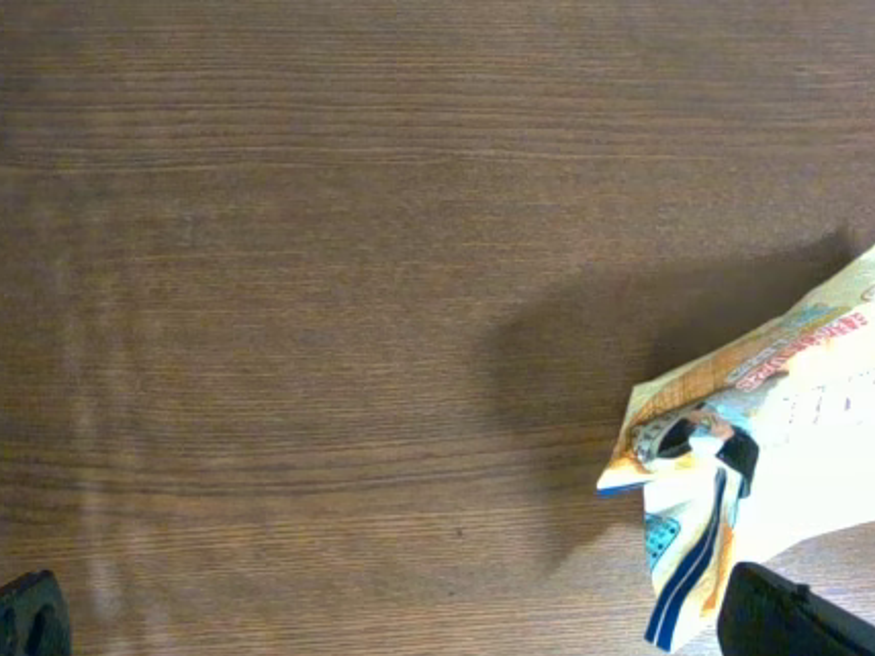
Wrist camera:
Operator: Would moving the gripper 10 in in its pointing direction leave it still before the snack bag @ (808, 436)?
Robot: no
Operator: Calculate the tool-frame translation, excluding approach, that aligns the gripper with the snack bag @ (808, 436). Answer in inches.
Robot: right 7.3 in and down 3.4 in
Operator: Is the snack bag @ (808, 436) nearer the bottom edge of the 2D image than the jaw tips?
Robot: no
